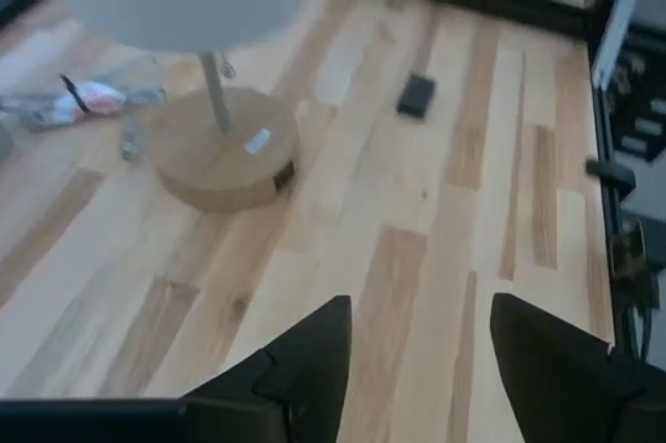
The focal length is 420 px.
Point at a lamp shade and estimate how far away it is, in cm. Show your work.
Position in the image: (155, 25)
Endpoints: (87, 26), (283, 26)
Apparent size = 283 − 87 = 196 px
True size ≈ 11.7 cm
Depth = focal length × true size / apparent size = 420 × 11.7 / 196 = 25.1 cm
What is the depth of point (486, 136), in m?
0.52
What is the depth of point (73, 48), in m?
0.50
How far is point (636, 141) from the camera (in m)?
0.79
